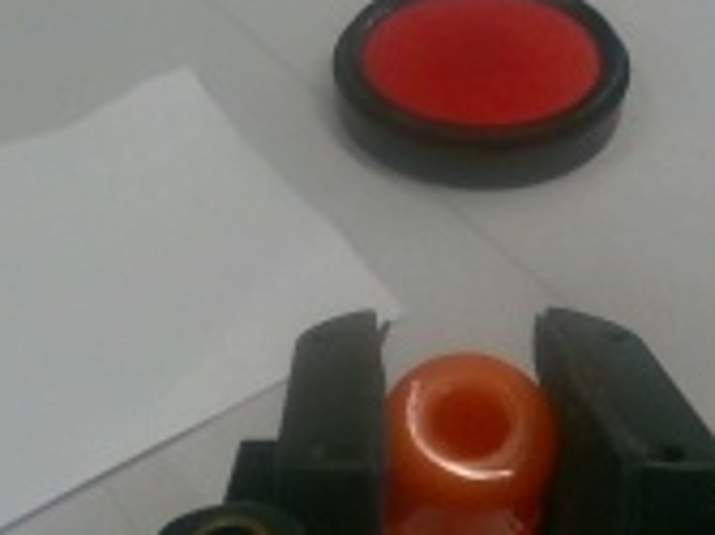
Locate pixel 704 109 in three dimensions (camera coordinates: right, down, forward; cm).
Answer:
(8.3, -3.8, 22.5)

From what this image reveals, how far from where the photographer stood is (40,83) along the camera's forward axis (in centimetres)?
24.4

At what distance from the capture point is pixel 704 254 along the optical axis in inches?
7.57

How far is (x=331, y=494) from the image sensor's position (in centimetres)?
7.4

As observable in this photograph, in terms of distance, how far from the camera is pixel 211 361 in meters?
0.179

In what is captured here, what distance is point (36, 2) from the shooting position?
0.270 meters

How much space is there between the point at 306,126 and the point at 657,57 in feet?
0.300

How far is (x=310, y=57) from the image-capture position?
0.246 meters

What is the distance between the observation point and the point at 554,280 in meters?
0.189

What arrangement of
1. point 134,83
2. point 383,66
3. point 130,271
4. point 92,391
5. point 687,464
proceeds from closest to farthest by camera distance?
point 687,464 → point 92,391 → point 130,271 → point 383,66 → point 134,83

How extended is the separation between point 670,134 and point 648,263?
43mm

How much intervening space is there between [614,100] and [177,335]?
10.8cm

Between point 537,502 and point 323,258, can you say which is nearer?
point 537,502

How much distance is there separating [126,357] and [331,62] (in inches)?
4.04

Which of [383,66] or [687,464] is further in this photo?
[383,66]

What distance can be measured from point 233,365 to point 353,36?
9.3 cm

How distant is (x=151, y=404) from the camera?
0.565 ft

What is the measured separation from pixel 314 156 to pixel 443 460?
13.8cm

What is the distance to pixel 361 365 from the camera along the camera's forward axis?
0.093m

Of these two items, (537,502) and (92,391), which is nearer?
(537,502)

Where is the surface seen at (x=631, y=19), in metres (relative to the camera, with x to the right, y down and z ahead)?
(0.073, -0.066, 0.251)

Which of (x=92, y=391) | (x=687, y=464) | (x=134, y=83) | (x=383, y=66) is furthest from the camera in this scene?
(x=134, y=83)

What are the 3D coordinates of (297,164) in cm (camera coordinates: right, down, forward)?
(-1.4, -2.3, 21.7)
